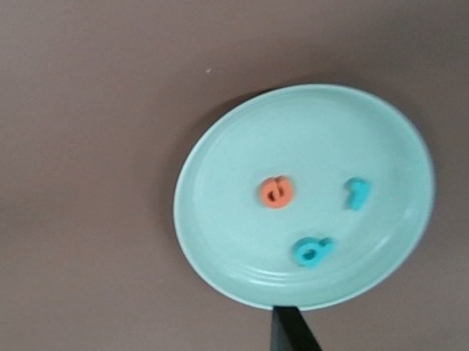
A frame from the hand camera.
how far do I still have to push forward to be even with the green plate seen at x=242, y=242
I need it in centimetres. No need to be exact. Number only.
Answer: 26
Give me the side offset to the green plate seen at x=242, y=242, measured from the fingertips. I need it in centimetres. No need to be exact.
Answer: right by 8
